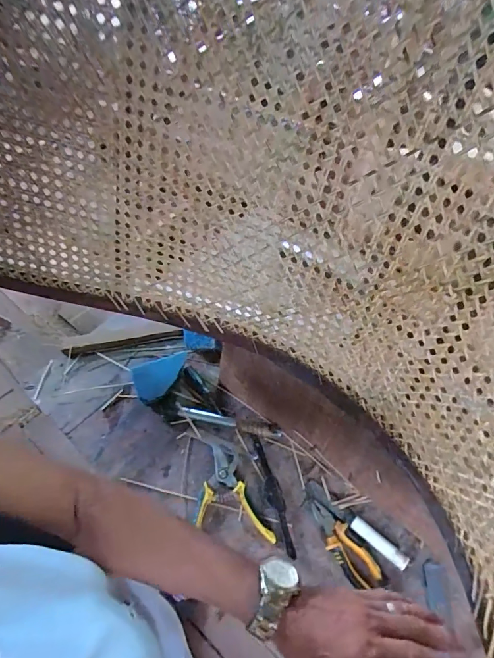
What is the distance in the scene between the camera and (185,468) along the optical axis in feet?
2.368

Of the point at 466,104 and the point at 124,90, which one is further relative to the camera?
the point at 124,90

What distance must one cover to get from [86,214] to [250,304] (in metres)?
0.281

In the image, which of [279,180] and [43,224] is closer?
[279,180]

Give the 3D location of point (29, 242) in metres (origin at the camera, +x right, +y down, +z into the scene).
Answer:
(-0.347, -0.138, 0.630)

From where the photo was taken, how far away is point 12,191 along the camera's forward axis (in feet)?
1.931

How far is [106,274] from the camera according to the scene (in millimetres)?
649

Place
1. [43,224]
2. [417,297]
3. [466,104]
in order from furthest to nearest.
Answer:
1. [43,224]
2. [417,297]
3. [466,104]

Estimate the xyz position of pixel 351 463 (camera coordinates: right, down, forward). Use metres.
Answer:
(0.176, 0.227, 0.666)

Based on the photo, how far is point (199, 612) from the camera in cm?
113.7

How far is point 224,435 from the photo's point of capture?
0.755 m

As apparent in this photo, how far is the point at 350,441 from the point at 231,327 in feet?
0.894

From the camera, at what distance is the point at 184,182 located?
21.19 inches

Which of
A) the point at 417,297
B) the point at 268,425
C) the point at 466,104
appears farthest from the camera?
the point at 268,425

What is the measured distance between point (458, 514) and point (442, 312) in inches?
9.34

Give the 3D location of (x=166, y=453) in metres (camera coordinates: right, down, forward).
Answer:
(-0.150, 0.234, 0.742)

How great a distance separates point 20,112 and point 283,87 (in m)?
0.361

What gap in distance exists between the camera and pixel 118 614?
371 millimetres

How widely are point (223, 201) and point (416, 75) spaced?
0.853ft

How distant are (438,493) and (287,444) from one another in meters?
0.295

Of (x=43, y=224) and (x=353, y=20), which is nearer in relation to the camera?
(x=353, y=20)

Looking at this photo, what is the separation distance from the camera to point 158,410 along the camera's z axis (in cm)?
79.0

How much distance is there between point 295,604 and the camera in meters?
0.389
